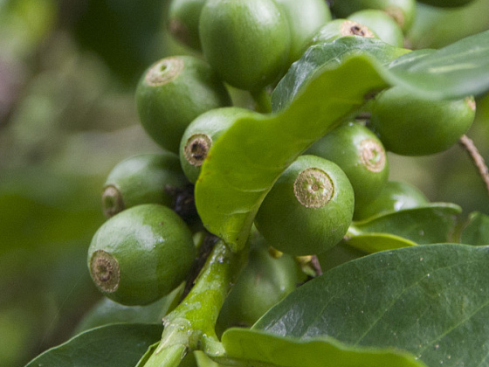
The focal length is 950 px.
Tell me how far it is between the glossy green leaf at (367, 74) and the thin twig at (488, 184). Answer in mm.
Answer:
about 48 mm
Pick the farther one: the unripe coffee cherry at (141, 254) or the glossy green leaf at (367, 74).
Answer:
the unripe coffee cherry
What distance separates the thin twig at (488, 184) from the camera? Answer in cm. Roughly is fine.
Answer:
about 14 cm
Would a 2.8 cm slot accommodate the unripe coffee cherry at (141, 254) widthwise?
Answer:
yes
